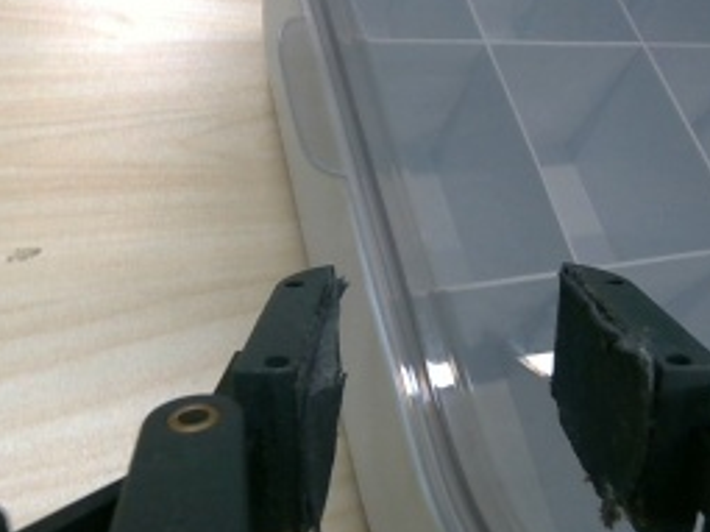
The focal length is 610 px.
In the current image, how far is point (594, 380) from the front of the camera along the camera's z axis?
8.5 centimetres

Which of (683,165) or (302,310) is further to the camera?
(683,165)

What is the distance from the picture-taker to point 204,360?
0.182 m

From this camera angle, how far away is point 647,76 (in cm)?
20.0

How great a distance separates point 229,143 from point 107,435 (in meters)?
0.104

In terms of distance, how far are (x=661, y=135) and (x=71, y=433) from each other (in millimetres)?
200

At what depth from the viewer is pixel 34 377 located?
0.563 feet

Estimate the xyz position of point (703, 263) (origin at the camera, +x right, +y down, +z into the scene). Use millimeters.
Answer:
(106, -1, 175)

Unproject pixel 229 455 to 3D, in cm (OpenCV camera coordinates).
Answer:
(-1.3, 2.0, 6.3)

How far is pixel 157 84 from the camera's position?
0.222m

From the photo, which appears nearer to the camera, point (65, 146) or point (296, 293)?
point (296, 293)

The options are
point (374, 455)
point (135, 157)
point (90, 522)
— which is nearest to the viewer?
point (90, 522)

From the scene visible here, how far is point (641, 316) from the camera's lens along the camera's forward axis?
0.267ft

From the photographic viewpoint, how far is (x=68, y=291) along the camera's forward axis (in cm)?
18.4

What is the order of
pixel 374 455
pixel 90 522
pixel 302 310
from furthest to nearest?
pixel 374 455, pixel 302 310, pixel 90 522

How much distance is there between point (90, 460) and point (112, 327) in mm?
38

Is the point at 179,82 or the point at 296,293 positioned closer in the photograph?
the point at 296,293

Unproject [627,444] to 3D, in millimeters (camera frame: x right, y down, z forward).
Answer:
(35, 23, 75)

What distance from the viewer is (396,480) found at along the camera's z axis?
11.7 cm

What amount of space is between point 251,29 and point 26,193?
0.106 m

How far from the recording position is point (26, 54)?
217 mm
